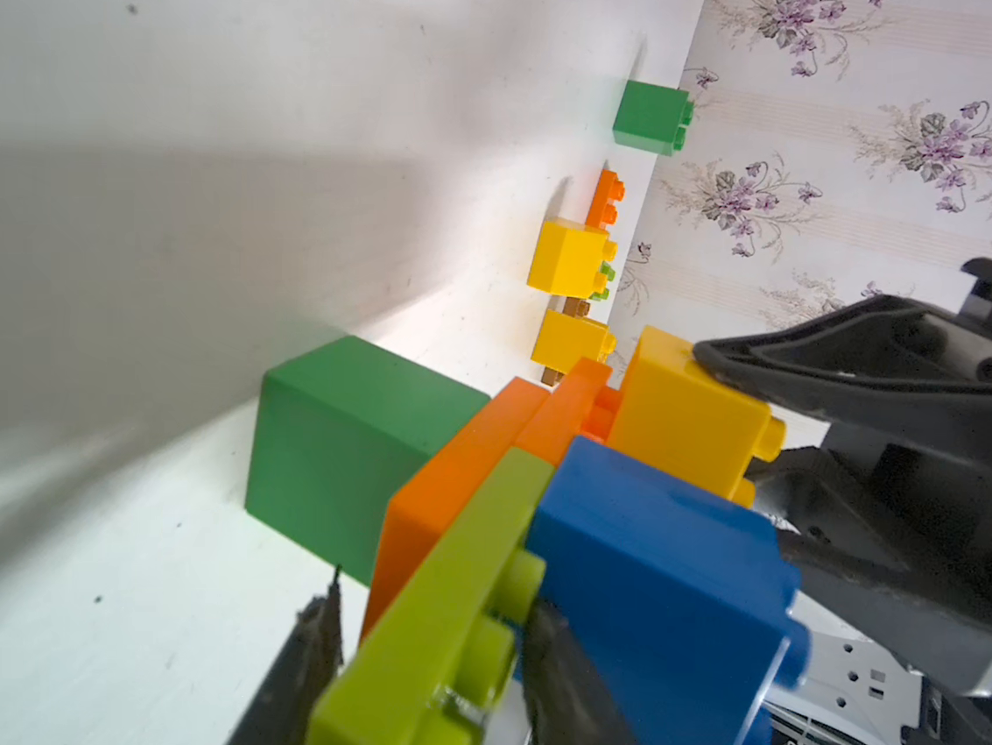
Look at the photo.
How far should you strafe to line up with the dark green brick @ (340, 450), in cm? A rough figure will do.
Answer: Probably 2 cm to the left.
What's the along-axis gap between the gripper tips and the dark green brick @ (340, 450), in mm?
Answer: Looks like 27 mm.
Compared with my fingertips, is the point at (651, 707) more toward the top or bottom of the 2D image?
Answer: The point at (651, 707) is closer to the bottom edge than the fingertips.
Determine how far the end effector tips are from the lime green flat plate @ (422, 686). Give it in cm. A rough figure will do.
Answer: My estimate: 4 cm.
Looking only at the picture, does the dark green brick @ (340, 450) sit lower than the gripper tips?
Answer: No.
